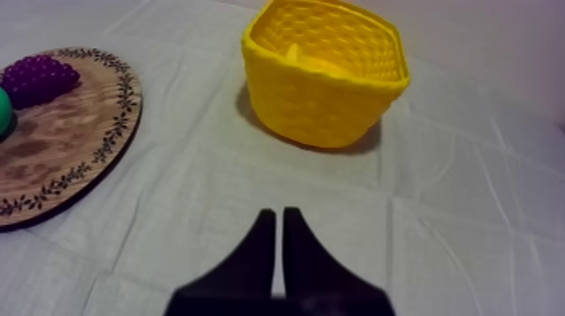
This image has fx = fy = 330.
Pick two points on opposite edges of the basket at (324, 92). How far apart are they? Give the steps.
Actual span ≈ 17.5 cm
Opposite edges: (245, 74), (409, 74)
Apparent span = 409 − 245 = 164 px
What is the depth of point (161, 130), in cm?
33.9
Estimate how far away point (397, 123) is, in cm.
44.1
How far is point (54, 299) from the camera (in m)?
0.196
